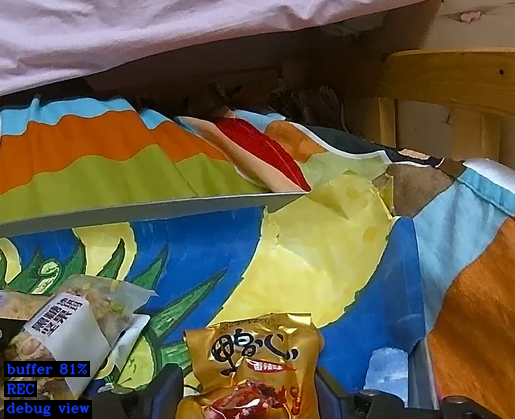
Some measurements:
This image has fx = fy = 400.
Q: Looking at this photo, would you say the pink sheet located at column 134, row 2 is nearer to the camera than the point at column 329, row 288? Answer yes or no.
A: No
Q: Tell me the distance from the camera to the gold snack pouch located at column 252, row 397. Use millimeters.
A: 123
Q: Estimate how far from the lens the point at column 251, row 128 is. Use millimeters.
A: 424
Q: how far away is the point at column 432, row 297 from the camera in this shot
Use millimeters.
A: 171
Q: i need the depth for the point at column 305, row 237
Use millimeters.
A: 238
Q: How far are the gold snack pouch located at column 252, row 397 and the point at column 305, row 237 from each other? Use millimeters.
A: 127
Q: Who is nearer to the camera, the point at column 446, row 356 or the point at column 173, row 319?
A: point at column 446, row 356
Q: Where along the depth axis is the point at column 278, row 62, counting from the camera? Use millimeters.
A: 663
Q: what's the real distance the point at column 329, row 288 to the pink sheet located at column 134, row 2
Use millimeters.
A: 383
